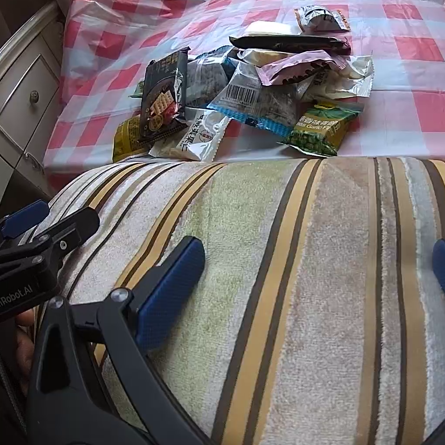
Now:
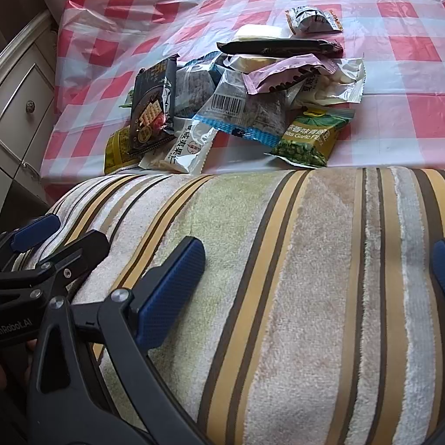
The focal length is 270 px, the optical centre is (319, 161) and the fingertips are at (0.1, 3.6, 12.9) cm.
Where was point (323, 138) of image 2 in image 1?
[334, 129]
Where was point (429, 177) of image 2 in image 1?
[436, 166]
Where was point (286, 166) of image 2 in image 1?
[299, 154]
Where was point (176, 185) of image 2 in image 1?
[190, 170]
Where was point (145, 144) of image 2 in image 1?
[156, 132]
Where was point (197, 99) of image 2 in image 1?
[209, 90]
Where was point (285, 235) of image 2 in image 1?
[305, 214]
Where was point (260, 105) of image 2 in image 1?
[273, 96]
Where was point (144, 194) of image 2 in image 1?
[156, 179]
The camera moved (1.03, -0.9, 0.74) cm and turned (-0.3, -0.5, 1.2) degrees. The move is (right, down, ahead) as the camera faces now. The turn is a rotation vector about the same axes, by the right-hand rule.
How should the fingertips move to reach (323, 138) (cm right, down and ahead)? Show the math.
Same point in image 1: (334, 129)
Lens distortion: small
With the camera's turn undone = (334, 129) rotated by (0.3, 0.5, -1.2) degrees = (336, 127)
Disparity in x = 336 − 323 = 13 px
Pixels from centre = 336 − 319 = 17 px
Depth = (focal length × move right − pixels from centre × move ahead) ÷ disparity = (270 × 1.03 − 17 × 0.74) ÷ 13 = (278.1 − 12.58) ÷ 13 = 265.52 ÷ 13 = 20.4 cm
Right of the camera = (x − centre x) × depth ÷ focal length = (323 − 319) × 20.4 ÷ 270 = 0.3 cm
Down from the camera = (y − centre y) × depth ÷ focal length = (138 − 161) × 20.4 ÷ 270 = -1.7 cm
Offset = (right, down, depth) − fingertips = (0.3, -1.7, 20.4) − (0.1, 3.6, 12.9) = (0.2, -5.3, 7.5) cm
Between the fingers? no
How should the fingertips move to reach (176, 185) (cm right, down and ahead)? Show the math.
Same point in image 1: (190, 170)
Lens distortion: too large to triangulate
Depth by eye ≈ 16.2 cm
Right of the camera ≈ -9.5 cm
Down from the camera ≈ 1.6 cm
Offset = (right, down, depth) − fingertips = (-9.5, 1.6, 16.2) − (0.1, 3.6, 12.9) = (-9.6, -2.0, 3.3) cm
Between the fingers? no
